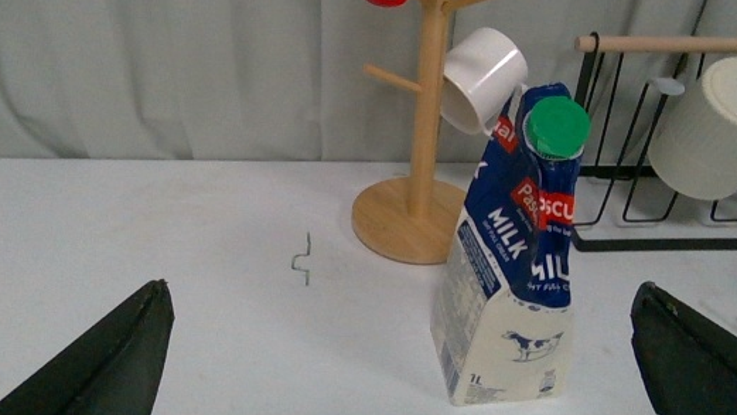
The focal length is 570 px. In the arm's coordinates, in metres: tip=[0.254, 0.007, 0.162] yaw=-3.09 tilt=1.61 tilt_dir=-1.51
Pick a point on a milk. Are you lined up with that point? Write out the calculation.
Milk: at (517, 252)
Spot straight below the gripper: below the picture
Error right in the picture ≈ 0.096 m
Error up in the picture ≈ 0.182 m
Picture right, in the arm's axes = (cos(yaw), sin(yaw)) = (cos(-3.09), sin(-3.09)) = (-0.999, -0.052)
Picture up, in the arm's axes = (-sin(yaw), cos(yaw)) = (0.052, -0.999)
Move = error right * picture right + error up * picture up = 0.096 * (-0.999, -0.052) + 0.182 * (0.052, -0.999) = (-0.086, -0.187) m
New position = tip + move = (0.254, 0.007) + (-0.086, -0.187) = (0.168, -0.180) m
Distance to move = sqrt((-0.086)^2 + (-0.187)^2) = 0.206 m
Lined up (within 0.02 m)? 0.206 >= 0.02, so no
